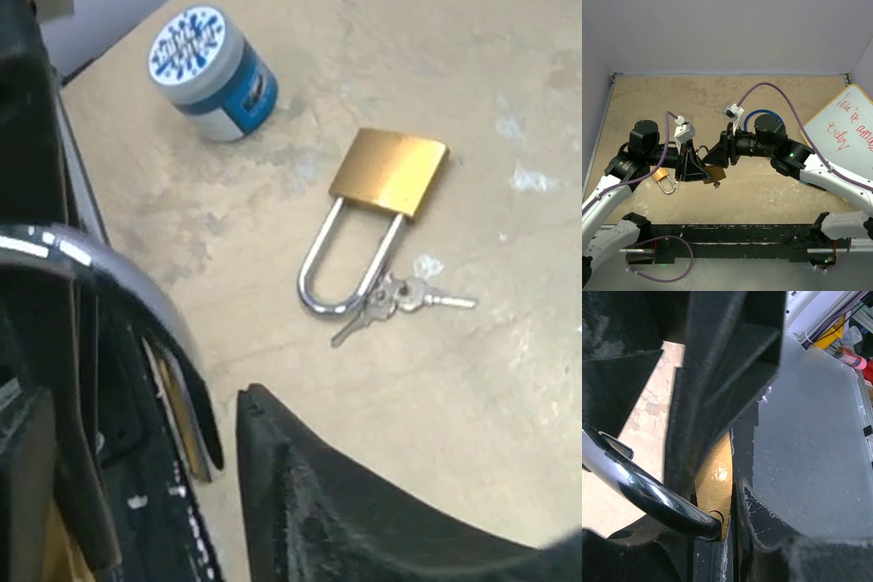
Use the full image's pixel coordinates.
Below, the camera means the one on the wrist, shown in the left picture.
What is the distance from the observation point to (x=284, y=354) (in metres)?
0.451

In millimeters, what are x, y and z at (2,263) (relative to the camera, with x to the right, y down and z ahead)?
(-50, -5, 125)

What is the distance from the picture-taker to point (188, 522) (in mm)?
432

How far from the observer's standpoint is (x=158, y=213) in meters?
0.536

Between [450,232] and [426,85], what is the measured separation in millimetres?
103

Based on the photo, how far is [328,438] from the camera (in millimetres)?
420

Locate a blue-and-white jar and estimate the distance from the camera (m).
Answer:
(209, 67), 0.468 m

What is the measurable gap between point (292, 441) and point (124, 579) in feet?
1.226

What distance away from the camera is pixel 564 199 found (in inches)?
16.43

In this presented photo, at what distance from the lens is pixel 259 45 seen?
0.553m

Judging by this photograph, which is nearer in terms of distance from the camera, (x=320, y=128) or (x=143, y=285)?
(x=143, y=285)

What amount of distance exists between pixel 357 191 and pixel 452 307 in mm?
89

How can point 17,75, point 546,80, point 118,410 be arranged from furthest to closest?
point 118,410 → point 546,80 → point 17,75

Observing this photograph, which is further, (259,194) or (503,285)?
(259,194)

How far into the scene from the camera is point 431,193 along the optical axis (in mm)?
449

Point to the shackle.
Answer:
(62, 267)

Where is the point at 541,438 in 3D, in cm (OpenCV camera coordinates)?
(11.6, 7.1, 37.7)

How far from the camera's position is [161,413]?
0.469m

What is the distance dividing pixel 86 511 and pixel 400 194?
0.322 meters
